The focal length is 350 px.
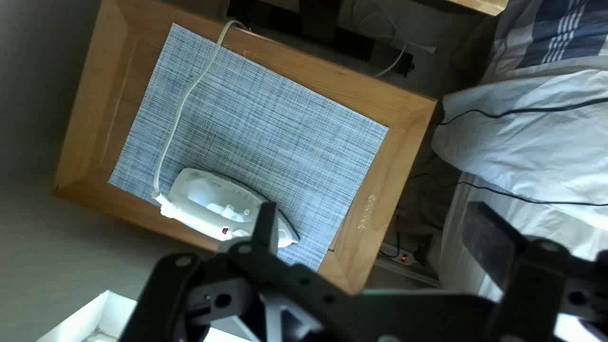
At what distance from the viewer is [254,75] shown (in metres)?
0.65

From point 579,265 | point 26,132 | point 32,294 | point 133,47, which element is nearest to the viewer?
point 579,265

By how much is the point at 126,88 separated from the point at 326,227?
1.520 feet

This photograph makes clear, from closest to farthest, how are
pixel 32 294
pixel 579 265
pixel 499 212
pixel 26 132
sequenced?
pixel 579 265, pixel 32 294, pixel 499 212, pixel 26 132

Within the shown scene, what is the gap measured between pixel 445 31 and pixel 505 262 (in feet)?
4.26

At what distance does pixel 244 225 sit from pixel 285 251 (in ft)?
0.48

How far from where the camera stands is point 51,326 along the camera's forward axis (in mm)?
483

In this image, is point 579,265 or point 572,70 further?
point 572,70

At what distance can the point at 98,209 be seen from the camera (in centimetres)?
69.0

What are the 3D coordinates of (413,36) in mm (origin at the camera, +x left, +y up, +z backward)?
(-381, 483, -1236)

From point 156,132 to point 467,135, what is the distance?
710 millimetres

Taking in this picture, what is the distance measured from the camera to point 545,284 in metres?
0.09

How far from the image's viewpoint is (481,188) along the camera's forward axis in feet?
2.69

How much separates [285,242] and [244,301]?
544 mm

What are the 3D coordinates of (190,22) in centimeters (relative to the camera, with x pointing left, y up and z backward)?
(21.3, 27.9, -64.4)

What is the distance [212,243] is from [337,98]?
377mm

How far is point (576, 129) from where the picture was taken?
2.132 ft

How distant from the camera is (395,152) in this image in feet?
2.17

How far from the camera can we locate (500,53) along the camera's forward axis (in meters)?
0.87

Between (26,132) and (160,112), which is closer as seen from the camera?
(160,112)

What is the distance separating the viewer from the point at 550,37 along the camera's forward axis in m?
0.73

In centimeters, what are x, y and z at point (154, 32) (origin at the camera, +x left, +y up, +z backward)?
(28.0, 26.1, -64.6)
